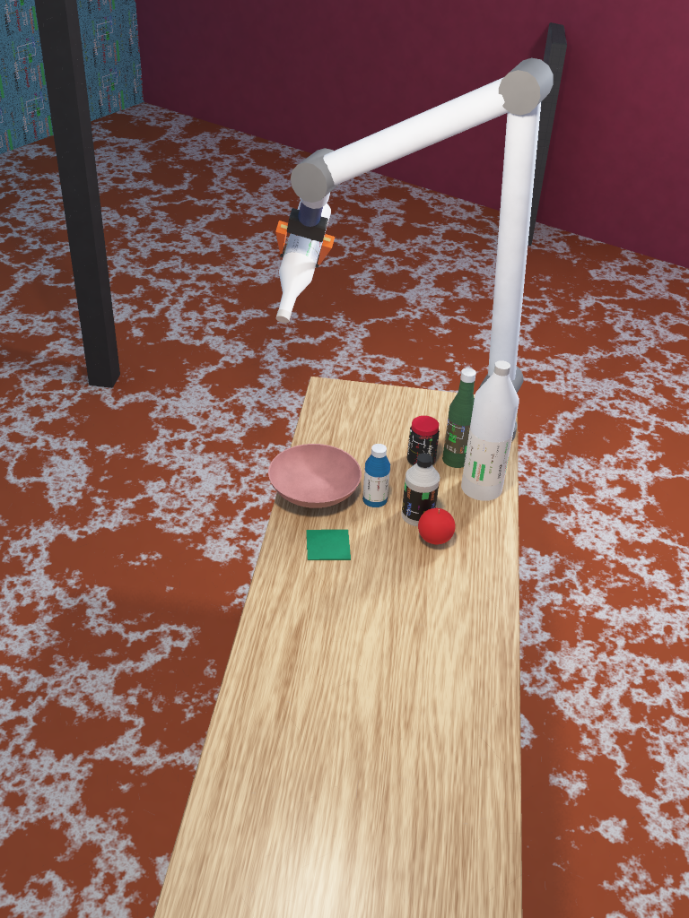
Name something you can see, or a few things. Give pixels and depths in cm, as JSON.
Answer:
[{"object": "jar", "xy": [422, 438], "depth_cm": 208.3}]

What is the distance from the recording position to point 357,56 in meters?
4.677

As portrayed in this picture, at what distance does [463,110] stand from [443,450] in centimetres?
71.6

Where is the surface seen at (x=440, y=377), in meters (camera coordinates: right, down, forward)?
(0.342, -0.291, 3.513)

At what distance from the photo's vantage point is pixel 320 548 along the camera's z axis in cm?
192.3

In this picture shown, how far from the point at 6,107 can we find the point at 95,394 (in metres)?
2.300

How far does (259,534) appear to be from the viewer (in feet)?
9.287

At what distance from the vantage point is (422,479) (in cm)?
192.4

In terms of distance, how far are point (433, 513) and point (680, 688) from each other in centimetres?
97.6

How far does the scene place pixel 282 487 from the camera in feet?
6.712

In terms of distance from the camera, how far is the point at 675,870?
2077mm

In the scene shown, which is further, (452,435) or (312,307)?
(312,307)

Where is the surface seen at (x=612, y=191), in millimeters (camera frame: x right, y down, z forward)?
(1173, -1173, 4296)

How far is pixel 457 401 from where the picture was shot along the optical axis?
6.749ft

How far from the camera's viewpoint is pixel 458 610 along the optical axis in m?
1.813

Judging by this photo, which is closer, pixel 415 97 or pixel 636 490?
pixel 636 490

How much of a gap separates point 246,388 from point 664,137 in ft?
6.849

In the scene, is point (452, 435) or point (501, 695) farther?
point (452, 435)
